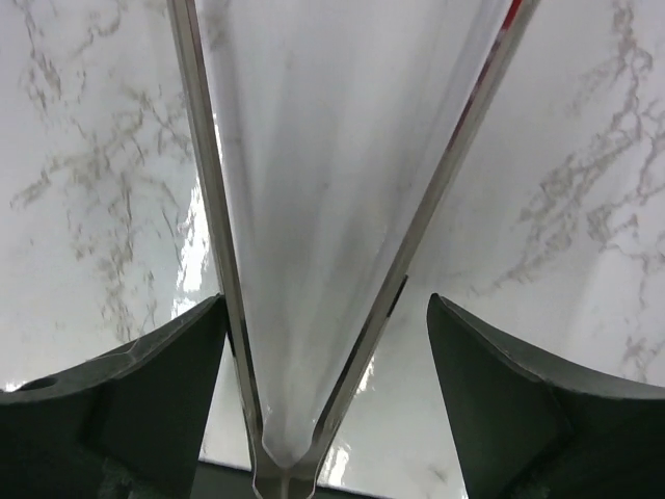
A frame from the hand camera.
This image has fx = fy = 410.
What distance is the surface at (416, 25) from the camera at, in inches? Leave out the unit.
5.5
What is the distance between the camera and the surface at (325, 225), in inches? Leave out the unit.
6.1
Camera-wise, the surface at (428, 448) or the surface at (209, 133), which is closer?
surface at (209, 133)
